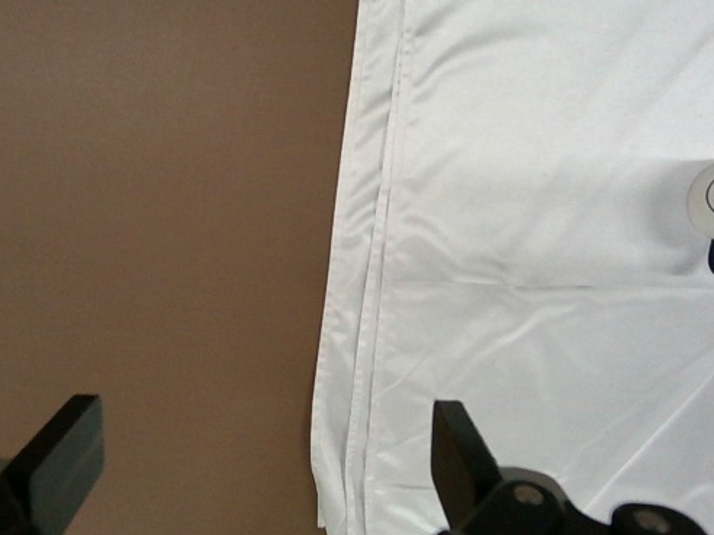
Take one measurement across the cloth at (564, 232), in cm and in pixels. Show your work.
Actual size ≈ 39.1 cm
Edges: (335, 230), (699, 234)
Apparent size = √((699 − 335)² + (234 − 230)²) = 364 px
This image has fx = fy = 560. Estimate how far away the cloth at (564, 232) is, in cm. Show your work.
Depth = focal length × actual size / apparent size = 560 × 39.1 / 364 = 60.2 cm
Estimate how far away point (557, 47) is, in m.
0.564
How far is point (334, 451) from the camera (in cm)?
63.1
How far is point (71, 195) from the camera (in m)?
0.590
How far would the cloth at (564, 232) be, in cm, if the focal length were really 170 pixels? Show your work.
Depth = focal length × actual size / apparent size = 170 × 39.1 / 364 = 18.3 cm
